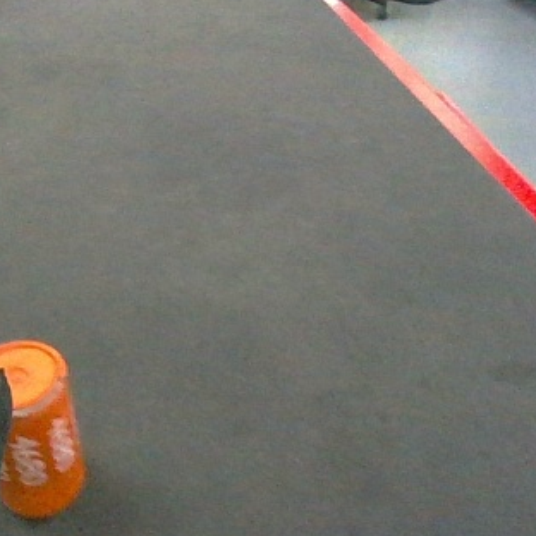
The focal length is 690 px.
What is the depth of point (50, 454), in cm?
32.4
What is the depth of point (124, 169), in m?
0.67
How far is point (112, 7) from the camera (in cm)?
115.2
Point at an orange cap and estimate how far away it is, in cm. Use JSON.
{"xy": [31, 428], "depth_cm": 30.7}
